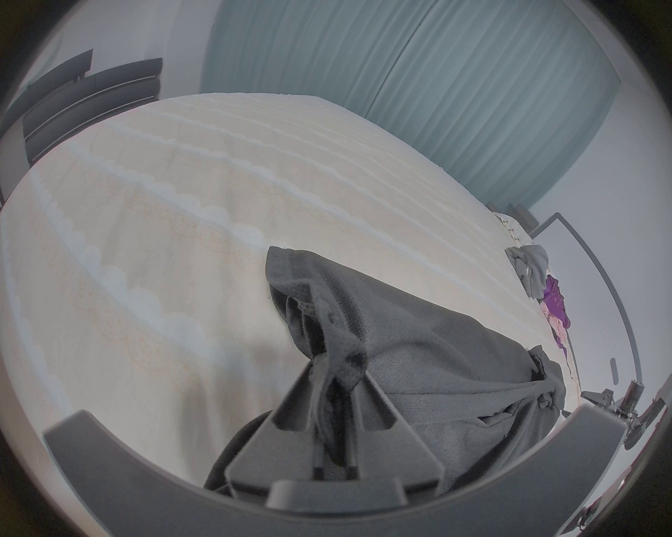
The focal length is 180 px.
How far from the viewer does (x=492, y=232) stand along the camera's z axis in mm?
563

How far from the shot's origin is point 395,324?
131 mm

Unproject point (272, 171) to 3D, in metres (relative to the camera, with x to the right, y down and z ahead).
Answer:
(-0.067, -0.104, 0.174)

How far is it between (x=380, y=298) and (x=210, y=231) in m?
0.134

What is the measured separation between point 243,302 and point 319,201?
0.124m

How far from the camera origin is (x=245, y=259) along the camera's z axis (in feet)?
0.361

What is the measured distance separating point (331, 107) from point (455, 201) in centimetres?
70.2

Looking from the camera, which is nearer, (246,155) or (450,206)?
(246,155)

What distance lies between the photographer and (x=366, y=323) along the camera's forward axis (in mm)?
120

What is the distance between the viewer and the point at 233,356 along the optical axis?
0.255 feet

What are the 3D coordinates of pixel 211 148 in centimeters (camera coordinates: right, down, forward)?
(-14.3, -13.8, 15.9)

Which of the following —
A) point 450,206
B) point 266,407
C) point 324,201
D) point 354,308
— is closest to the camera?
point 266,407

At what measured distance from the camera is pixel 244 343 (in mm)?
84

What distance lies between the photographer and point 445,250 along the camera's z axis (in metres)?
0.242

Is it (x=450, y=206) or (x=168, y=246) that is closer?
(x=168, y=246)

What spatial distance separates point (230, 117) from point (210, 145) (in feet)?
0.436

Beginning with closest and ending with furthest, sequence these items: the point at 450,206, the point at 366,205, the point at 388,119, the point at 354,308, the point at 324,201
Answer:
the point at 354,308
the point at 324,201
the point at 366,205
the point at 450,206
the point at 388,119

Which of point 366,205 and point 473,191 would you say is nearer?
point 366,205

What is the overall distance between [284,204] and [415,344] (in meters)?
0.163

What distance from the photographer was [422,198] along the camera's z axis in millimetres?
329

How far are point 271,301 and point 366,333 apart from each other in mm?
65

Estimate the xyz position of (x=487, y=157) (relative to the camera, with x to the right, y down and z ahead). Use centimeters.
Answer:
(119.9, -88.2, 102.3)

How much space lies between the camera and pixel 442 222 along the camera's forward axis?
0.303 m
